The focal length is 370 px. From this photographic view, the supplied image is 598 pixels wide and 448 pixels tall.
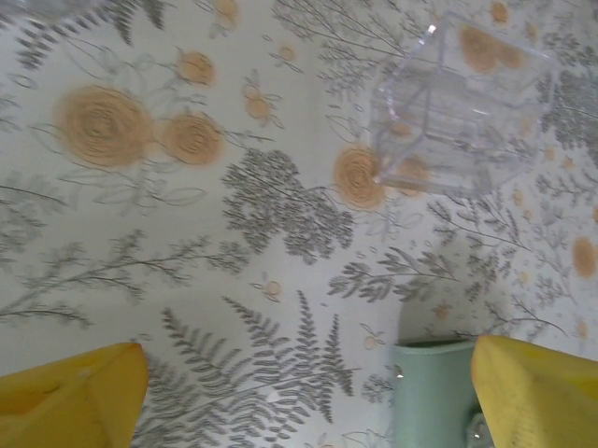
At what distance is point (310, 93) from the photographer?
225 mm

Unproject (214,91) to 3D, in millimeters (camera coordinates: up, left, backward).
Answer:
(73, 48, -198)

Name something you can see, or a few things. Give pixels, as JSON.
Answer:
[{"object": "clear plastic tray", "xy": [458, 112]}]

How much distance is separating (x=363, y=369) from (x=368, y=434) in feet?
0.13

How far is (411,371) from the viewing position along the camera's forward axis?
21.9 cm

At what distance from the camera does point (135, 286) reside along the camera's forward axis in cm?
17.1

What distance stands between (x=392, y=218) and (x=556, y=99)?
0.24 meters

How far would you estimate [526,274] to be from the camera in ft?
0.99

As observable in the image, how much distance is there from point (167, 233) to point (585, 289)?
14.64 inches

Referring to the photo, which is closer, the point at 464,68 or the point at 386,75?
the point at 386,75

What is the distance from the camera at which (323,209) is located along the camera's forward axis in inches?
8.69

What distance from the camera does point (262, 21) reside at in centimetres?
21.5

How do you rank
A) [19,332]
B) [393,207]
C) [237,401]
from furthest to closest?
1. [393,207]
2. [237,401]
3. [19,332]

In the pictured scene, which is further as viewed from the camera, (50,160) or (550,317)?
(550,317)

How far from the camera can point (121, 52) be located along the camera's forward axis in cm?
17.9

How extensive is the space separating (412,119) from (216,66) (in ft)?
0.46

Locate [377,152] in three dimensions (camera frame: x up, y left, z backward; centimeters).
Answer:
(4.8, -5.0, -24.3)

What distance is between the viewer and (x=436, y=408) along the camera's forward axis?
0.22 m
